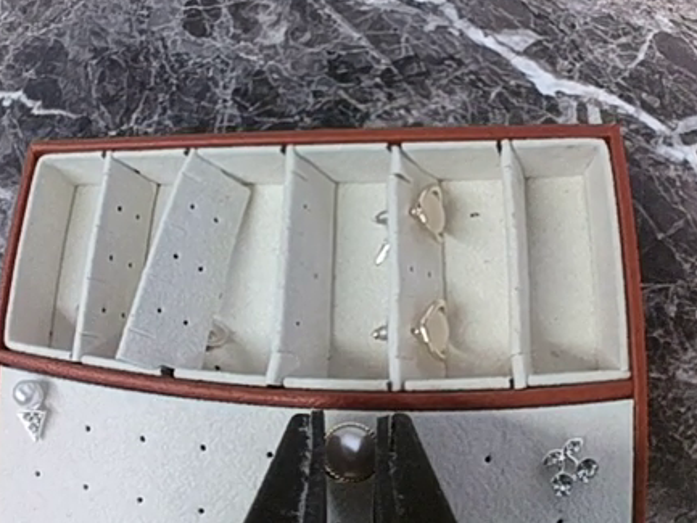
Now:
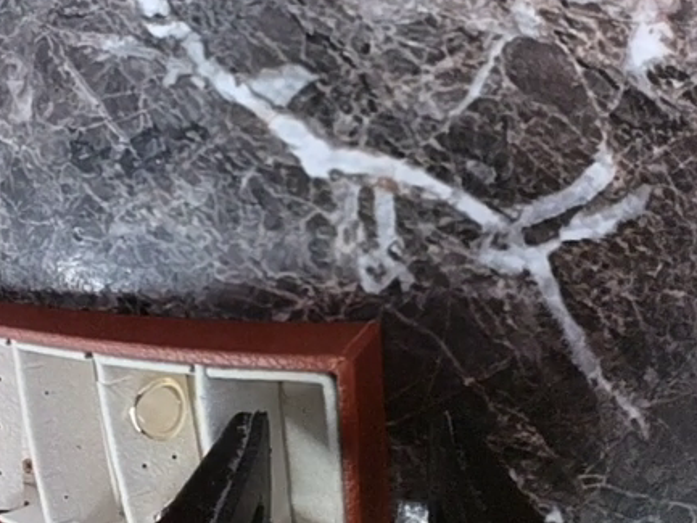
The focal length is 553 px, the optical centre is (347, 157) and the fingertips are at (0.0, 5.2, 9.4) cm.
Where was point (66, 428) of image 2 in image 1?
[313, 249]
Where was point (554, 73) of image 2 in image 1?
[683, 52]
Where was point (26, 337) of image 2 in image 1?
[311, 139]
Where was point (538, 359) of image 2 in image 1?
out of view
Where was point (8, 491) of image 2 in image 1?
[189, 347]
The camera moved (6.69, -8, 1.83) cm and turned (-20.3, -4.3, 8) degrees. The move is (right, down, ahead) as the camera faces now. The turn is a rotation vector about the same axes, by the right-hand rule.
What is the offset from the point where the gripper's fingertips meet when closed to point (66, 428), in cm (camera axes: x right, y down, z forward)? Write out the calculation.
In image 1: (313, 249)
Lens distortion: too large to triangulate
Estimated depth: about 10.6 cm
Right of the camera: about -6.5 cm
Down from the camera: about 6.3 cm
From the fingertips = (right, down, depth) - fingertips = (-6.5, 6.3, 10.6) - (0.0, 5.2, 9.4) = (-6.5, 1.1, 1.2) cm
Between the fingers? no
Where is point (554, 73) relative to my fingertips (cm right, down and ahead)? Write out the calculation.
In image 1: (683, 52)
Lens distortion: too large to triangulate
Estimated depth: about 10.0 cm
Right of the camera: about 4.0 cm
Down from the camera: about -1.6 cm
From the fingertips = (right, down, depth) - fingertips = (4.0, -1.6, 10.0) - (0.0, 5.2, 9.4) = (4.0, -6.8, 0.6) cm
Between the fingers? no
